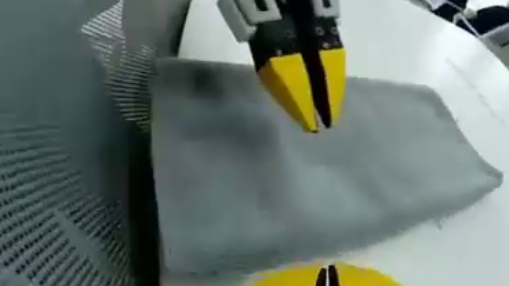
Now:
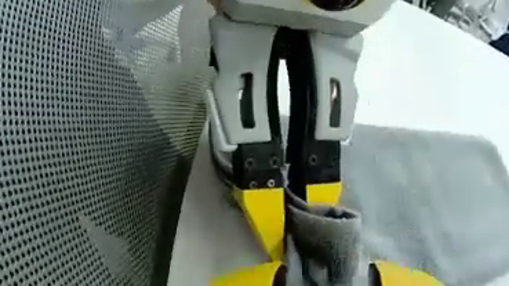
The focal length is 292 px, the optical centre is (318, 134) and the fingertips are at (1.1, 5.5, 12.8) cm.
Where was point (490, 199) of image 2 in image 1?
[437, 140]
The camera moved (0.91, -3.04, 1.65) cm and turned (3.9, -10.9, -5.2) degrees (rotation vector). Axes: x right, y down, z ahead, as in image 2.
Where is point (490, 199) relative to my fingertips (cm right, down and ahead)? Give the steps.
Same point in image 1: (437, 140)
Lens distortion: too large to triangulate
Depth ≈ 30.1 cm
Right of the camera ≈ 20.6 cm
Down from the camera ≈ 7.9 cm
Offset = (right, down, depth) - fingertips = (20.6, 7.9, 30.1) - (1.1, 5.5, 12.8) = (19.5, 2.4, 17.3) cm
Would closing now pinch that exact spot? no
